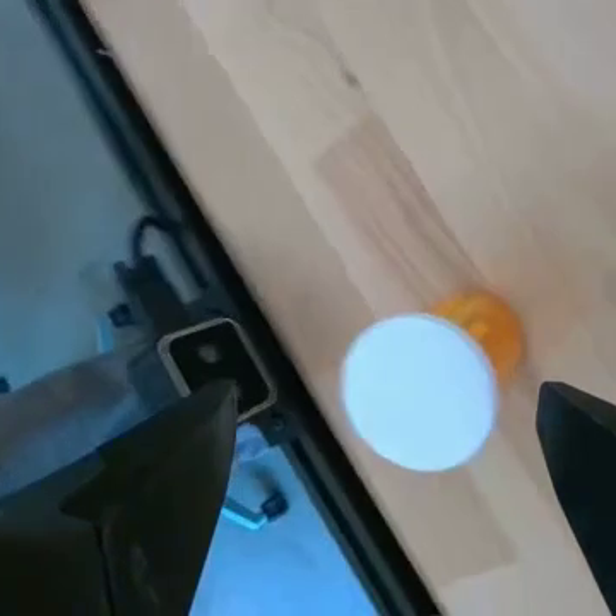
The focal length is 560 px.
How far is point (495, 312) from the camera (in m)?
0.199
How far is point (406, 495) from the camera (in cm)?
24.6
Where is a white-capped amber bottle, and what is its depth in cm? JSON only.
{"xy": [421, 385], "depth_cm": 15.7}
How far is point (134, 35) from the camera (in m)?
0.265
